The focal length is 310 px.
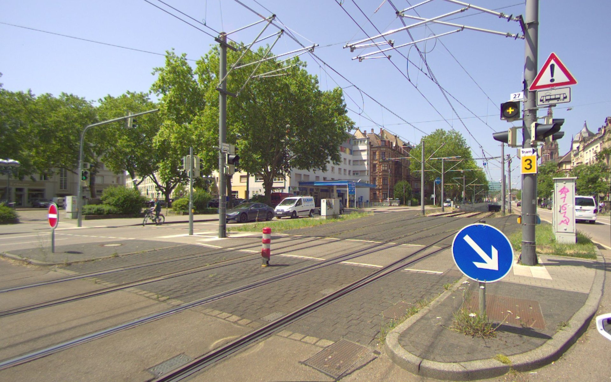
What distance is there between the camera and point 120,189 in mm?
24646

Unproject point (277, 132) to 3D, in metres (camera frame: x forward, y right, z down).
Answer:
(40.94, -3.94, -7.60)

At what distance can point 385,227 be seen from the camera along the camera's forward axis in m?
15.0

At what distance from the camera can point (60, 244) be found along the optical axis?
9019 mm

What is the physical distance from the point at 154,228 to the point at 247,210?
833 centimetres

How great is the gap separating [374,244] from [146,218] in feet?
56.0

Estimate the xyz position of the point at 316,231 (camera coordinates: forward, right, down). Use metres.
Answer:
(13.29, 0.37, 1.55)

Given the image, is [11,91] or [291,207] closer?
[291,207]

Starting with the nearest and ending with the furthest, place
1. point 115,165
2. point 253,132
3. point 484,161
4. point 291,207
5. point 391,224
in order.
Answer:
point 391,224
point 291,207
point 253,132
point 484,161
point 115,165

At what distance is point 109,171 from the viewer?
241ft

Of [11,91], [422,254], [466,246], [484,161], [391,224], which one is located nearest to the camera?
[466,246]

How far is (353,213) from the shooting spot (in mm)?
24591

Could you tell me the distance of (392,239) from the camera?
10809 millimetres

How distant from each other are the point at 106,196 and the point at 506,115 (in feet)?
86.6

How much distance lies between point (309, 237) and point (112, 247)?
611cm

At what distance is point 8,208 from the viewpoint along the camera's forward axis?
18.7m

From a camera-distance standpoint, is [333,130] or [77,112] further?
[77,112]

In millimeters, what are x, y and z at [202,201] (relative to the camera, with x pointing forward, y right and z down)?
(31258, -10534, 745)

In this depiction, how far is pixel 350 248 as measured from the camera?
902cm

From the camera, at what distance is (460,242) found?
135 inches

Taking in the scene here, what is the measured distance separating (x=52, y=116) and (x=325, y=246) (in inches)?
2173

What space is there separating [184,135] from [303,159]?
1417 cm
